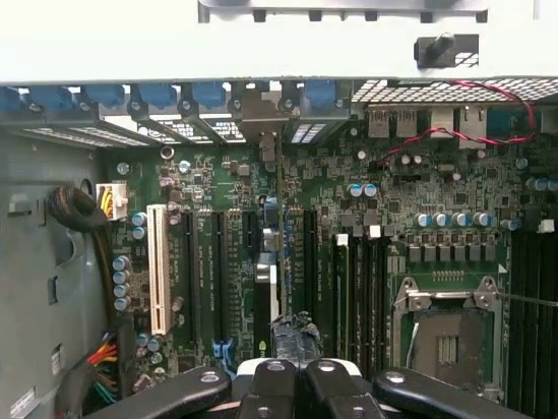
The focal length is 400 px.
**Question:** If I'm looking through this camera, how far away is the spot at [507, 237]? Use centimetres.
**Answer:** 27.5 cm.

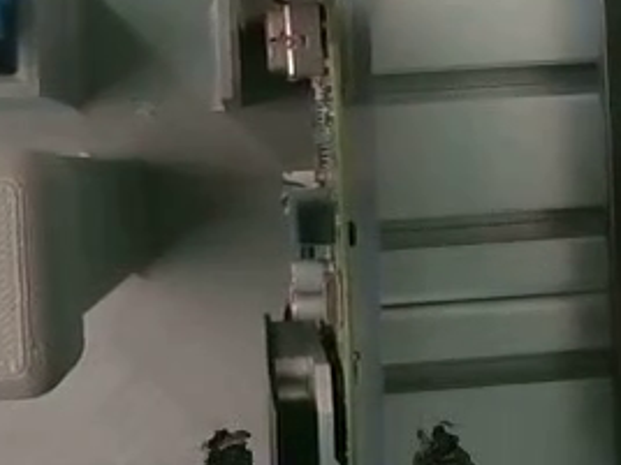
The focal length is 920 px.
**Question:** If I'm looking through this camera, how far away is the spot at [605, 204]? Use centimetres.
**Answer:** 23.9 cm.

